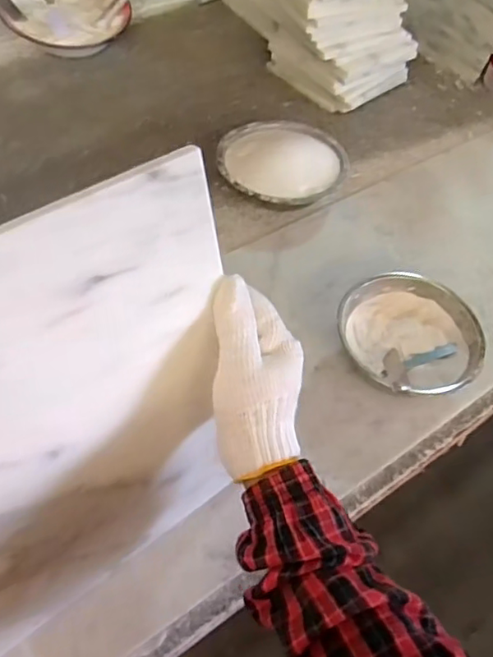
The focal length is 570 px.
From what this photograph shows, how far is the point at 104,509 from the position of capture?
42.2 cm

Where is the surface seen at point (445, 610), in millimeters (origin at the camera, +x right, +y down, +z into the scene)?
(492, 698, 1367)

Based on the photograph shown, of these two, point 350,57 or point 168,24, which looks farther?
point 168,24

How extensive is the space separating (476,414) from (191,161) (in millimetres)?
418

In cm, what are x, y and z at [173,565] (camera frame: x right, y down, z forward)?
(-6.1, 19.9, 47.3)

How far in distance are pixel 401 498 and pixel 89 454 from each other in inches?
47.29

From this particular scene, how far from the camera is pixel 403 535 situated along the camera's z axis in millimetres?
1423

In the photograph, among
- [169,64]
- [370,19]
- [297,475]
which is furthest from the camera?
[169,64]

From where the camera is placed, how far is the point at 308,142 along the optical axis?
752mm

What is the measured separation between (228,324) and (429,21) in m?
0.831

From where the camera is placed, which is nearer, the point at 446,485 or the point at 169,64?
the point at 169,64

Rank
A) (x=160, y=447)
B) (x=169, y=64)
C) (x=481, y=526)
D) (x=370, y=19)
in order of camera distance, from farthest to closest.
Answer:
(x=481, y=526) → (x=169, y=64) → (x=370, y=19) → (x=160, y=447)

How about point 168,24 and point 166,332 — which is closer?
point 166,332

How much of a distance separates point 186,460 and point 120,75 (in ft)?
2.163

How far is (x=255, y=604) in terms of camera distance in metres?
0.364

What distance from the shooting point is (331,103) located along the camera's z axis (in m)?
0.888

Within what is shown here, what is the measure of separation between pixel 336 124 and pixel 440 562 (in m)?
1.065

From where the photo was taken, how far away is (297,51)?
2.836 ft

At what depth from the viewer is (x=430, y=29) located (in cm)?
96.4

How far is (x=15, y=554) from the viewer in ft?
1.266

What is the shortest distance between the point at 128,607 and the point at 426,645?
245 mm

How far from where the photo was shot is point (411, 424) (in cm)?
55.9

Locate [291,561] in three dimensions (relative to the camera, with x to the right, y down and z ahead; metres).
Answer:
(0.027, 0.139, 0.333)
